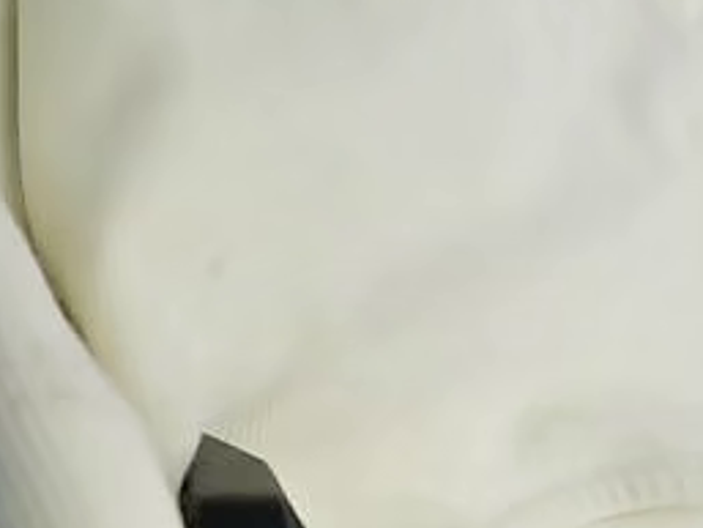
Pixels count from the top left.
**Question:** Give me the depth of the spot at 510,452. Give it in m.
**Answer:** about 0.143 m

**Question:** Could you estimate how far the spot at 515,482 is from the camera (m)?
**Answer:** about 0.142 m

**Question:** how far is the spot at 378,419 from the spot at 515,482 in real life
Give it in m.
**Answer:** about 0.036 m

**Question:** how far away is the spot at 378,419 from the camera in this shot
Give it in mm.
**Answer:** about 118 mm

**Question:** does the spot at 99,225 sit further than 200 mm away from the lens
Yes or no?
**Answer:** no

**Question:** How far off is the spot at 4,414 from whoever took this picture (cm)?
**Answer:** about 6.1 cm

